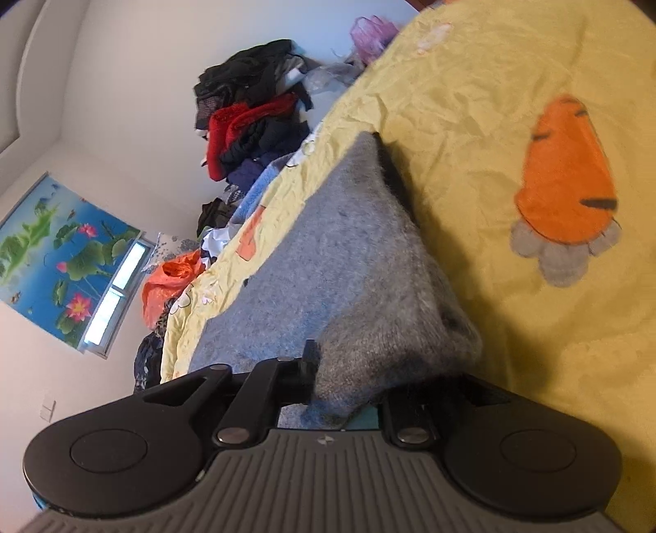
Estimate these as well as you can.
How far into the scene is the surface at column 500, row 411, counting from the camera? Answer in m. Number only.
0.059
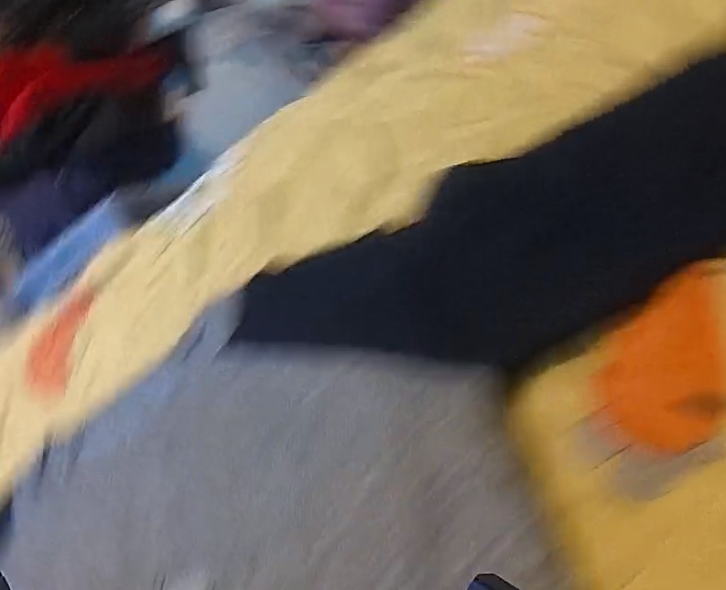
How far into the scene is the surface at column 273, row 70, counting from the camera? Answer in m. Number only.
1.748
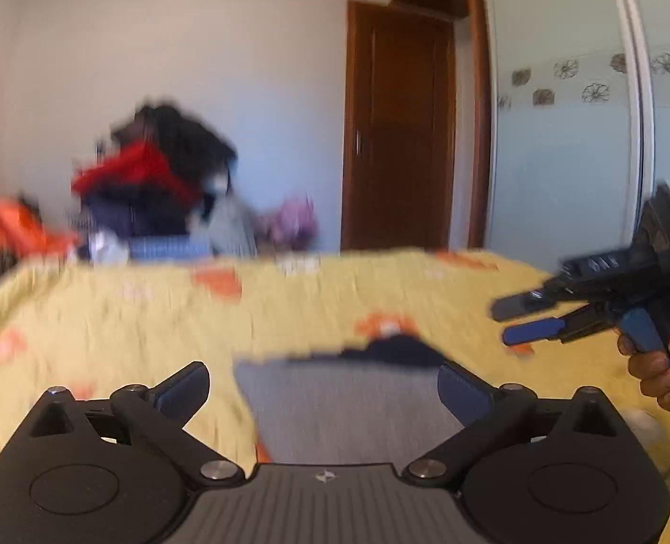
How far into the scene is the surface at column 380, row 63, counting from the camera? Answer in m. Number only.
2.324
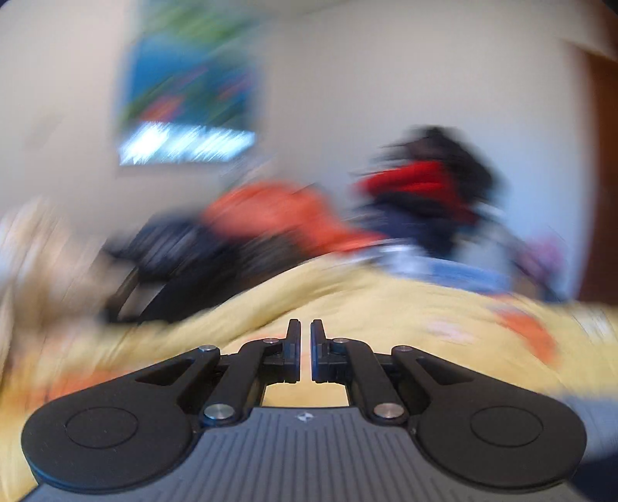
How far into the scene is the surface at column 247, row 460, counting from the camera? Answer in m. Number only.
0.044
